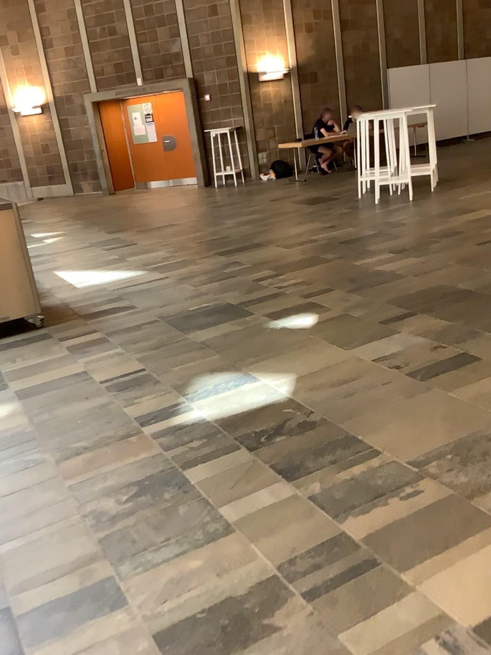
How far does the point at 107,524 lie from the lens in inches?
101

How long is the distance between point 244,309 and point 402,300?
1.17m

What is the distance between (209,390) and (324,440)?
89 centimetres

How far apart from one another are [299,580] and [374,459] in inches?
30.8

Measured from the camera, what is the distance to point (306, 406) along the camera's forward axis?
11.0ft

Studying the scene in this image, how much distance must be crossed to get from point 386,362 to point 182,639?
2170 millimetres

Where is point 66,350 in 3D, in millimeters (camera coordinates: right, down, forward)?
(-1254, 159, 4659)

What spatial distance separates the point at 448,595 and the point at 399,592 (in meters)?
0.15

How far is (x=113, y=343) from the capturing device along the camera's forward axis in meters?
4.65

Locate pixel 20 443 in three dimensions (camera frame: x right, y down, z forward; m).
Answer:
(-1.13, 0.58, 3.34)

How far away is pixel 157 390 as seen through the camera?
3762mm

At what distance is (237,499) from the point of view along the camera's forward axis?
2.63 meters

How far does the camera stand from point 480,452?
8.92ft

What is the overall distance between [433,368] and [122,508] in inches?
72.5

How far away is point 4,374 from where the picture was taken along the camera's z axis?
4353mm

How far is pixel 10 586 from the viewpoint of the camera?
2292mm

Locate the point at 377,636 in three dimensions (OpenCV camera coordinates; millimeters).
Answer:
(373, 870, 1884)

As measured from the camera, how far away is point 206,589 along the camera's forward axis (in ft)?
7.07
